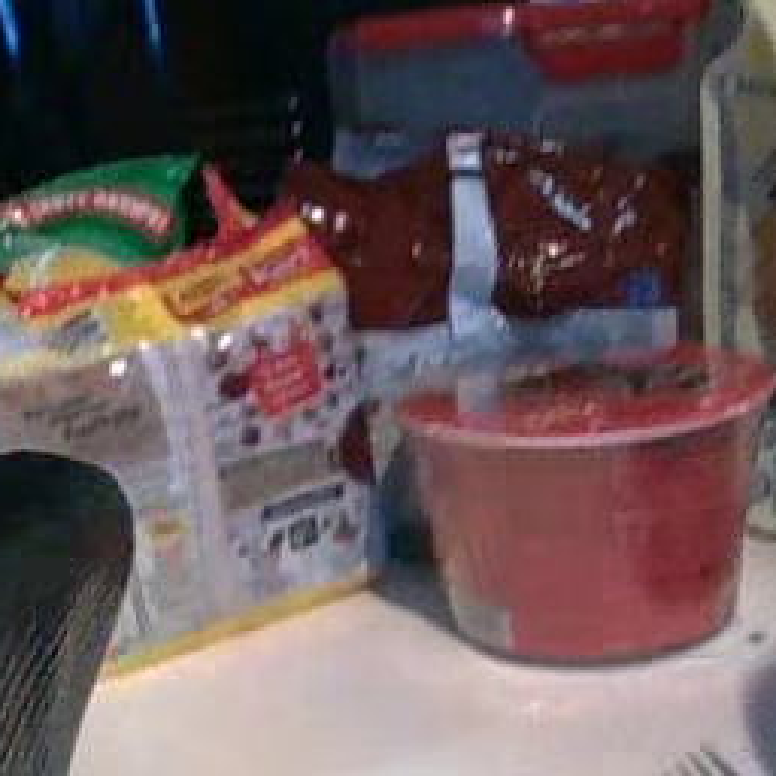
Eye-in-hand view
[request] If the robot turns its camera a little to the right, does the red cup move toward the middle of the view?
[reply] yes
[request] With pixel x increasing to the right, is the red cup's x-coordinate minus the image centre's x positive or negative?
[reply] positive
